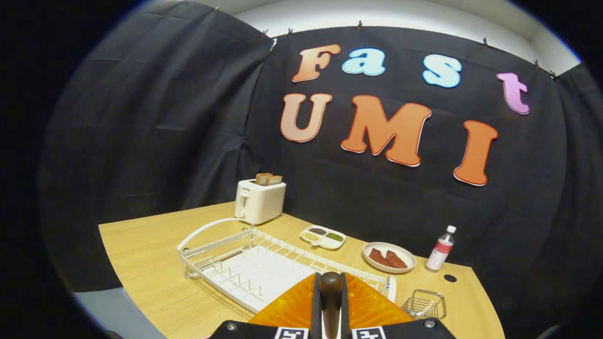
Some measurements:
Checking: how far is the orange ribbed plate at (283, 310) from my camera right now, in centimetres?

Its depth is about 8.0 cm.

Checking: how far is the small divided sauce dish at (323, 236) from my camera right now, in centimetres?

Its depth is about 63.6 cm.

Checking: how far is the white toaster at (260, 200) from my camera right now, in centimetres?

Its depth is about 63.4 cm.

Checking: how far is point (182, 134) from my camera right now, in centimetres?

Its depth is about 86.0 cm.

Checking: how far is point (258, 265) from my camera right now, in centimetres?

Its depth is about 41.0 cm.

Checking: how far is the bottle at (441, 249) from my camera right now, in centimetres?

Its depth is about 46.1 cm.

